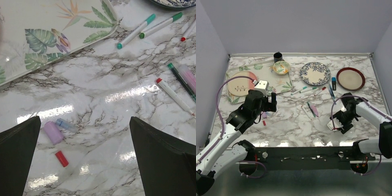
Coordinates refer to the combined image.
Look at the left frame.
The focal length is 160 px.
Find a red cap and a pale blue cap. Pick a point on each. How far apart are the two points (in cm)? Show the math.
Red cap: pixel (61, 158), depth ≈ 30.4 cm
Pale blue cap: pixel (65, 124), depth ≈ 31.3 cm
Gap in the image plane ≈ 6.4 cm
Depth gap = 31.3 - 30.4 = 0.9 cm
Total distance = sqrt(gap in the image plane^2 + depth gap^2) = sqrt(6.4^2 + 0.9^2) = 6.5 cm
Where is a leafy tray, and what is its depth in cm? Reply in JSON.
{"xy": [21, 16], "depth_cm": 33.9}
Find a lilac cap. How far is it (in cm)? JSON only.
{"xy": [53, 132], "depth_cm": 30.0}
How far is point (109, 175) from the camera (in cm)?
31.4
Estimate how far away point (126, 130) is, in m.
0.33
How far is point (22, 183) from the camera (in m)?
0.11
